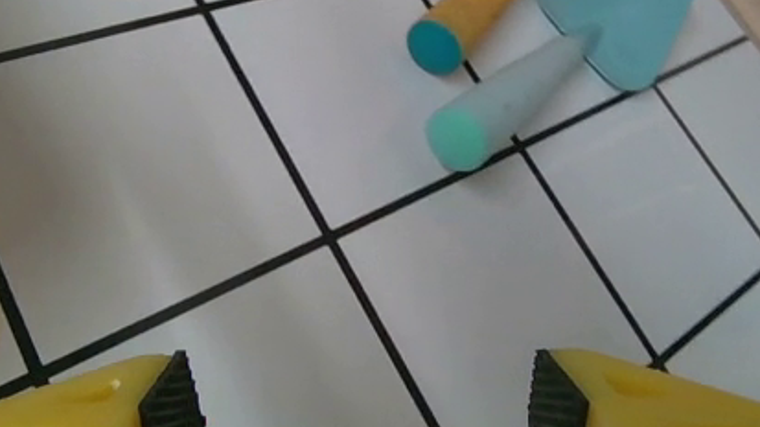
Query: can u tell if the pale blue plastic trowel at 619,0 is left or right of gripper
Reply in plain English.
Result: Relative to the end effector, the pale blue plastic trowel at 619,0 falls on the right.
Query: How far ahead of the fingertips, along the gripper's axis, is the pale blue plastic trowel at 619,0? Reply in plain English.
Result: The gripper's remaining advance to be level with the pale blue plastic trowel at 619,0 is 279mm.
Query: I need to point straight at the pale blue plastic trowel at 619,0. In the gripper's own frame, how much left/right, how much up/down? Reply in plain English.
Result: To line the gripper up with the pale blue plastic trowel at 619,0 in its own frame, it should move 130mm to the right and 31mm down.
